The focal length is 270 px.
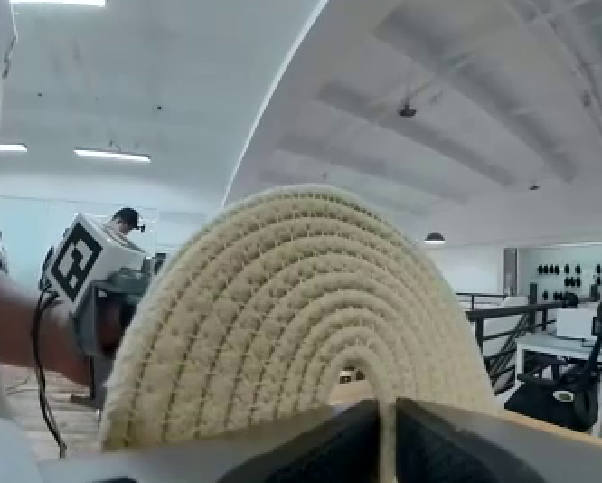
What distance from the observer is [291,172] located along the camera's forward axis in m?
6.079

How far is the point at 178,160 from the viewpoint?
5564 mm

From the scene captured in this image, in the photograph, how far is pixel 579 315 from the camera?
139.5 centimetres

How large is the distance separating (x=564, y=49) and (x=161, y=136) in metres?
5.868

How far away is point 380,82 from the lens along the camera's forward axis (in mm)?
3129

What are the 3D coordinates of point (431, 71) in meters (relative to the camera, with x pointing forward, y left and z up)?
(2.493, -1.270, 1.880)

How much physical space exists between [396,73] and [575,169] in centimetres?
414.8

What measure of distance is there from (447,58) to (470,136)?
182.7 cm

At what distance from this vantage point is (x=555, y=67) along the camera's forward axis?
1.872 m

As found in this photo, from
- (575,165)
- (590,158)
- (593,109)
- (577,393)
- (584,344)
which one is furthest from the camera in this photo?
(575,165)

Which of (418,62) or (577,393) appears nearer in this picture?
(577,393)

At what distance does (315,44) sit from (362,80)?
253.9 cm

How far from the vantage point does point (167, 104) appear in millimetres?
4038

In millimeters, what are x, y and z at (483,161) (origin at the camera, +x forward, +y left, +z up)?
(4478, -3446, 1675)

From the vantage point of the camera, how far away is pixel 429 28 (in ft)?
6.941

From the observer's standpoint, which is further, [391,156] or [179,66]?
[391,156]

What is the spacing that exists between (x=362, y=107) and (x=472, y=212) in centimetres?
389.2

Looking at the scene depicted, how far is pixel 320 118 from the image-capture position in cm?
415.7

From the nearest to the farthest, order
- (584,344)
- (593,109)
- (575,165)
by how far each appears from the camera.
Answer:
(584,344)
(593,109)
(575,165)

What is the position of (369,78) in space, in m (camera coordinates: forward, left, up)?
(3.106, -0.741, 2.036)

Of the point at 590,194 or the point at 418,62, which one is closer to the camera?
the point at 418,62

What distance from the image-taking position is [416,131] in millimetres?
4034

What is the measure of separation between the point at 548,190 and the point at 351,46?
5964 mm
